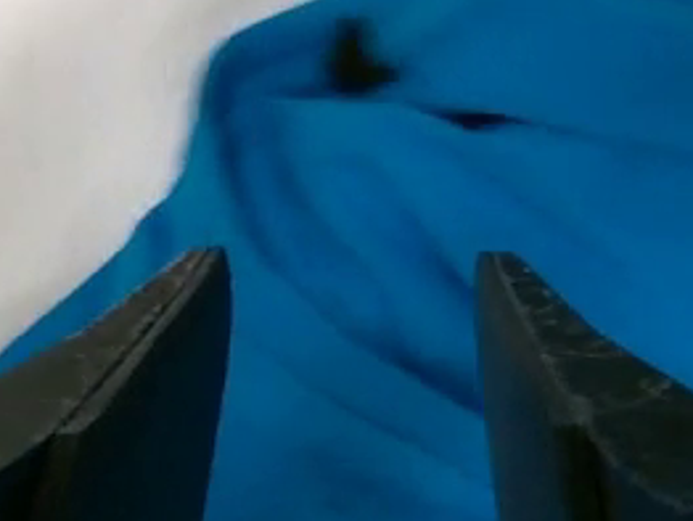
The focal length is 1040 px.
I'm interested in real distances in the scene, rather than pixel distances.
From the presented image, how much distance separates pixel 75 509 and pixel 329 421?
0.125m

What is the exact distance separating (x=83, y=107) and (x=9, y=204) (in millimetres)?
34

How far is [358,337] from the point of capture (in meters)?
0.207

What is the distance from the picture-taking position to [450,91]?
0.205 meters

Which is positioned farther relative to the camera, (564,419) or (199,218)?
(199,218)

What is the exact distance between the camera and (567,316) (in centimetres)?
11.3

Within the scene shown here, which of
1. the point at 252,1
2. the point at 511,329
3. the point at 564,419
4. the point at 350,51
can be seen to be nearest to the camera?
the point at 564,419

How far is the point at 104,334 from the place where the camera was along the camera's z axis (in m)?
0.111

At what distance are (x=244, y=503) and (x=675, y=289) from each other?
0.098 meters

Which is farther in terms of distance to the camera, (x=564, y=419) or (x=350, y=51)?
(x=350, y=51)

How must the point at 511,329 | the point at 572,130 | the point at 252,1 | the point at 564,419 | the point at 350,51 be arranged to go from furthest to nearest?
the point at 252,1 > the point at 350,51 > the point at 572,130 > the point at 511,329 > the point at 564,419

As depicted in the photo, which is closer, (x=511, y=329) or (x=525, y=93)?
(x=511, y=329)

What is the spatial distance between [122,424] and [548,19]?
121mm

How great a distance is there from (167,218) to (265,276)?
0.043m

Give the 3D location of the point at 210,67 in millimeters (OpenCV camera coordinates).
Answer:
(-30, -43, 228)

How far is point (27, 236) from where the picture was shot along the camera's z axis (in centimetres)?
27.5

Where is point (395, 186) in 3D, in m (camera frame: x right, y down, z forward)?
(0.010, -0.015, 0.204)

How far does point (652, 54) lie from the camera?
0.583ft

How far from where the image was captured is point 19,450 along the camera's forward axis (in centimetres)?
8.1

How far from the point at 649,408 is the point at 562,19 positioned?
11.5 cm

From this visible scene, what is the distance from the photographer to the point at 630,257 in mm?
187

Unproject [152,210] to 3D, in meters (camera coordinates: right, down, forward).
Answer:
(-0.047, -0.013, 0.254)

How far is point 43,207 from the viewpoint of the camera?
0.273 metres
